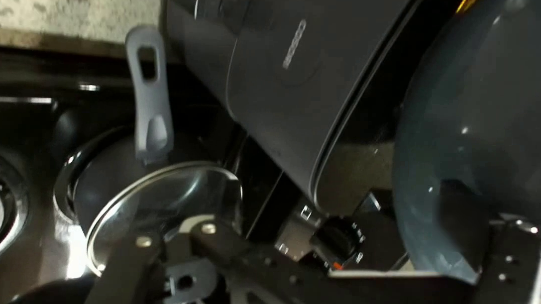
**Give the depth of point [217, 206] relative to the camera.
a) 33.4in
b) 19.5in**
b

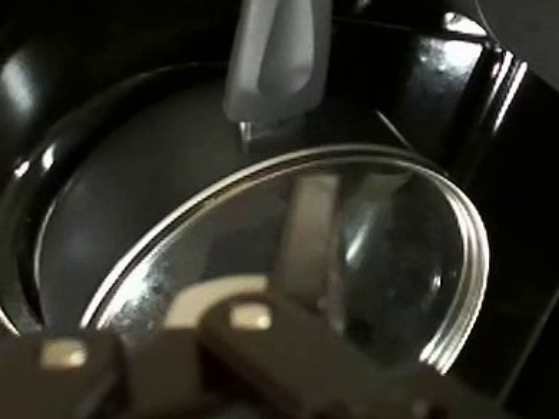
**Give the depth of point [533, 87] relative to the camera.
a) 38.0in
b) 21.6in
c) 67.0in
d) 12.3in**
b

